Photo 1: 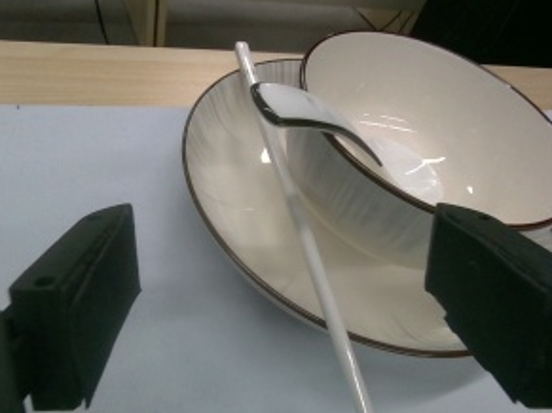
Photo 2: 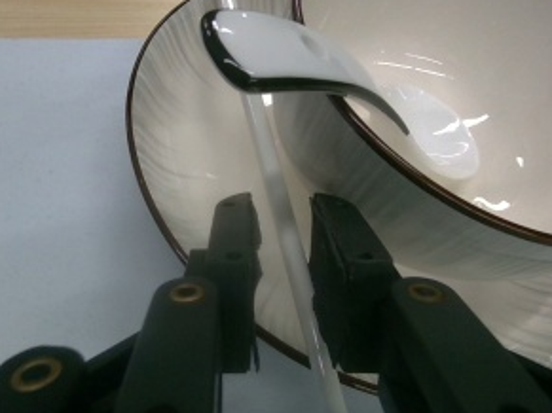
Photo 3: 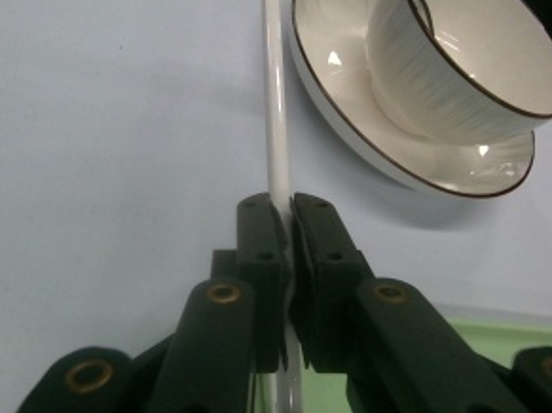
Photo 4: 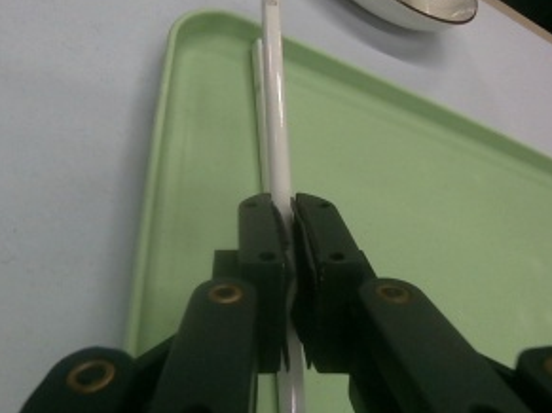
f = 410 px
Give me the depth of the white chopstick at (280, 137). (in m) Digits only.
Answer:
0.122
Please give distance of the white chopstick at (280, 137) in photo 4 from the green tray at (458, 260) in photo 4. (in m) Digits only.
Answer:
0.143
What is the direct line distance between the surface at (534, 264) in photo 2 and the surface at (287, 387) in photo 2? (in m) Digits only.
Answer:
0.075
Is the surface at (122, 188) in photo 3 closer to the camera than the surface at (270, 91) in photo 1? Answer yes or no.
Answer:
No
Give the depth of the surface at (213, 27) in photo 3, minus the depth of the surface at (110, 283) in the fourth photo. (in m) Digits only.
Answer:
0.111
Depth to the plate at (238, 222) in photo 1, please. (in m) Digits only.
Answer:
0.187
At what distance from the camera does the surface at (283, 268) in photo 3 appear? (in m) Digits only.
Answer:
0.078
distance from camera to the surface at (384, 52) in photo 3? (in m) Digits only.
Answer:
0.214
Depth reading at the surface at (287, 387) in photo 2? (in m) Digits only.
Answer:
0.126
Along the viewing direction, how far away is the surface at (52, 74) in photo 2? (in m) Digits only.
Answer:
0.158
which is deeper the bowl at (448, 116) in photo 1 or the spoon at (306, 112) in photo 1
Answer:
bowl
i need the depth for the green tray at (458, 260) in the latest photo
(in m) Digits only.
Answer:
0.220
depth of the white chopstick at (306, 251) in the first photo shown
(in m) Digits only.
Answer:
0.153
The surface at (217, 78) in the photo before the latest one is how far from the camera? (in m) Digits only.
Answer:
0.219
